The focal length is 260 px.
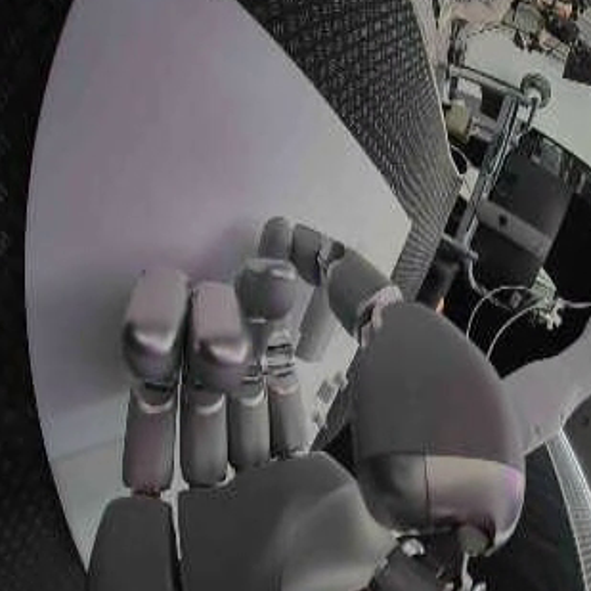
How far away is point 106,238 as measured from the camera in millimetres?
78

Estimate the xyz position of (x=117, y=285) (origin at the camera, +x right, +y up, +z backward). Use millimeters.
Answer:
(-70, 4, -88)

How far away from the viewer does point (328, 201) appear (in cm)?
16.7

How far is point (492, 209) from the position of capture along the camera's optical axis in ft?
2.87

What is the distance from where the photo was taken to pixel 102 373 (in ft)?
0.31

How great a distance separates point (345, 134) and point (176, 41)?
113mm

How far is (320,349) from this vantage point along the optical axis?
0.577ft

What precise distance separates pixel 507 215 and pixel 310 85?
1151 mm

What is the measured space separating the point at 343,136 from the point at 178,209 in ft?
0.36

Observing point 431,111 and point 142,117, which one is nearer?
point 142,117

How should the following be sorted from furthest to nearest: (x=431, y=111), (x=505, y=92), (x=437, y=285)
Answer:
1. (x=437, y=285)
2. (x=505, y=92)
3. (x=431, y=111)

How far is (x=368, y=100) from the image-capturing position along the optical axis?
0.16 meters

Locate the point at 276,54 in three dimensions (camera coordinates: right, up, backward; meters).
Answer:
(-0.009, 0.086, -0.095)

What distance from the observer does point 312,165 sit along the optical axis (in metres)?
0.14

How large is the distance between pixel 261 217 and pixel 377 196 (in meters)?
0.13

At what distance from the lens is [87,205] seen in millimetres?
68

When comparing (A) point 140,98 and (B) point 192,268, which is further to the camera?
(B) point 192,268

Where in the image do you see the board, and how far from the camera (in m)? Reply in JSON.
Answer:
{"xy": [144, 175], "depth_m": 0.080}
